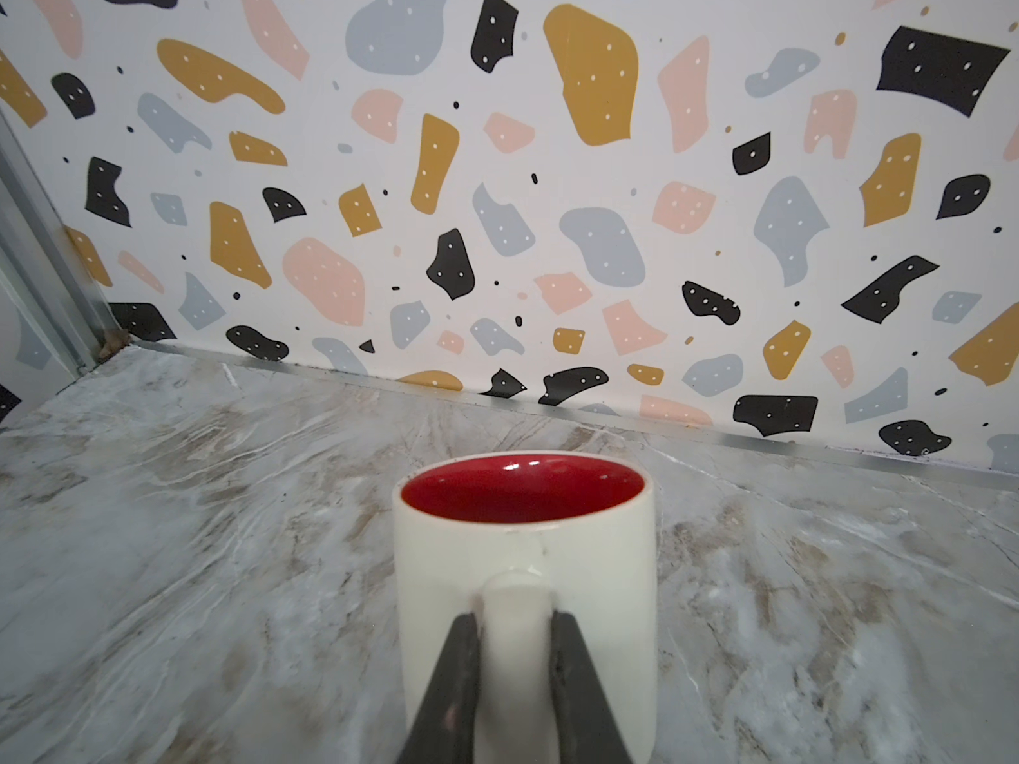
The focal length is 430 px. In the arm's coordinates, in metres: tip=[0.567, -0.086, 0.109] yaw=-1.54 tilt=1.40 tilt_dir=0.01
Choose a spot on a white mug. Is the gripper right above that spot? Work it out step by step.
White mug: pixel (524, 546)
Spot straight below the gripper: (523, 638)
Gap right in the image ≈ -0.001 m
Gap up in the image ≈ 0.010 m
Image right, in the arm's axes = (cos(yaw), sin(yaw)) = (cos(-1.54), sin(-1.54)) = (0.031, -1.000)
Image up, in the arm's axes = (-sin(yaw), cos(yaw)) = (1.000, 0.031)
Move = gap right · image right + gap up · image up = -0.001 · (0.031, -1.000) + 0.010 · (1.000, 0.031) = (0.010, 0.001) m
New position = tip + move = (0.567, -0.086) + (0.010, 0.001) = (0.577, -0.085) m
Distance to move = √(0.010² + 0.001²) = 0.010 m
Lined up (within 0.02 m)? 0.010 < 0.02, so yes
